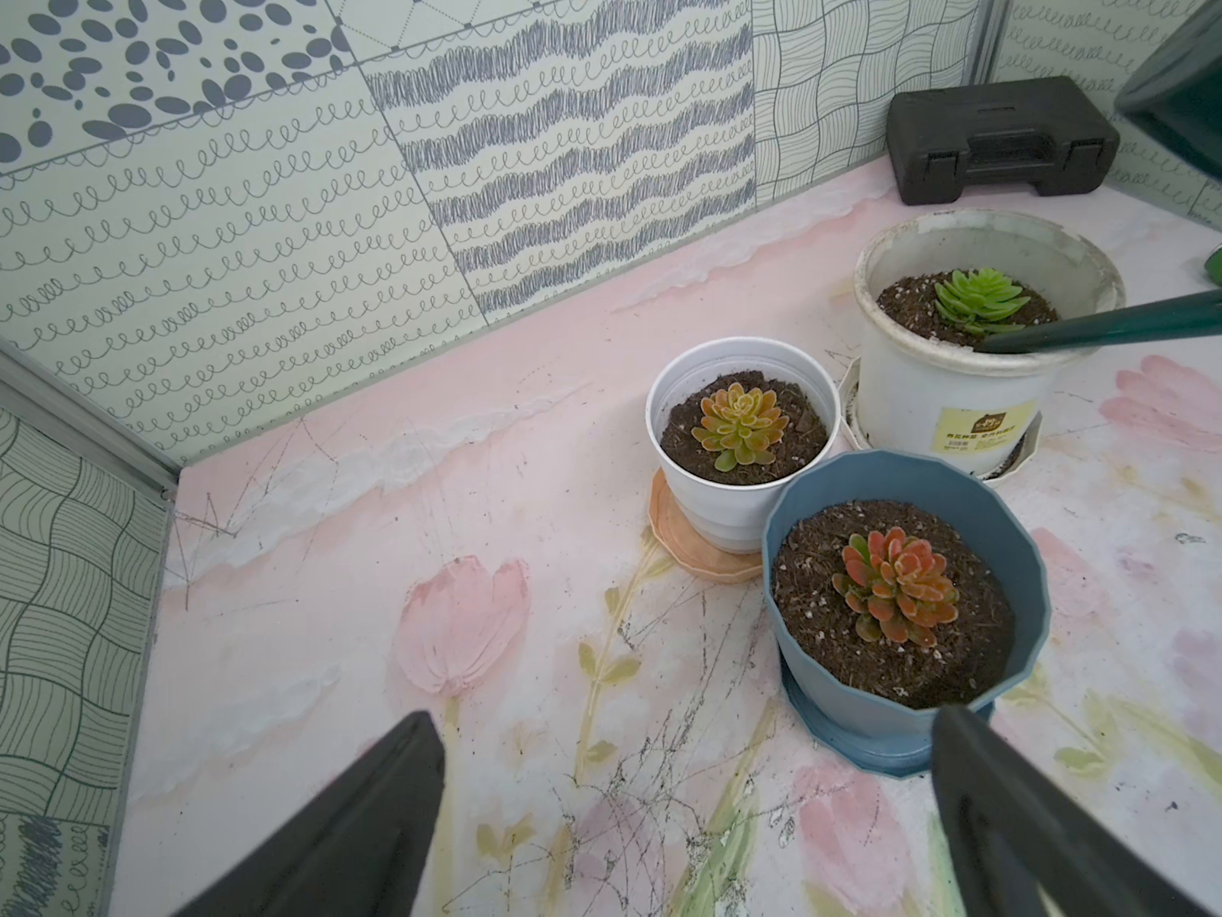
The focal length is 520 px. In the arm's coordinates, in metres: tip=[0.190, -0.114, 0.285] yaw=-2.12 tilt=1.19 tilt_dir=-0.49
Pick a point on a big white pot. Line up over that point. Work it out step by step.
Big white pot: at (947, 398)
Where the gripper would land: (760, 867)
Error right in the image ≈ 0.155 m
Error up in the image ≈ 0.227 m
Image right, in the arm's axes = (cos(yaw), sin(yaw)) = (cos(-2.12), sin(-2.12)) = (-0.522, -0.853)
Image up, in the arm's axes = (-sin(yaw), cos(yaw)) = (0.853, -0.522)
Move = error right × image right + error up × image up = 0.155 × (-0.522, -0.853) + 0.227 × (0.853, -0.522) = (0.113, -0.251) m
New position = tip + move = (0.190, -0.114) + (0.113, -0.251) = (0.303, -0.365) m
Distance to move = √(0.113² + (-0.251)²) = 0.275 m
Lined up before moving (within 0.02 m)? 0.275 ≥ 0.02, so no
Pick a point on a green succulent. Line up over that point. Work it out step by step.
Green succulent: at (980, 299)
Where the gripper would land: (760, 867)
Error right in the image ≈ 0.194 m
Error up in the image ≈ 0.292 m
Image right, in the arm's axes = (cos(yaw), sin(yaw)) = (cos(-2.12), sin(-2.12)) = (-0.522, -0.853)
Image up, in the arm's axes = (-sin(yaw), cos(yaw)) = (0.853, -0.522)
Move = error right × image right + error up × image up = 0.194 × (-0.522, -0.853) + 0.292 × (0.853, -0.522) = (0.148, -0.318) m
New position = tip + move = (0.190, -0.114) + (0.148, -0.318) = (0.338, -0.432) m
Distance to move = √(0.148² + (-0.318)²) = 0.351 m
Lined up before moving (within 0.02 m)? 0.351 ≥ 0.02, so no
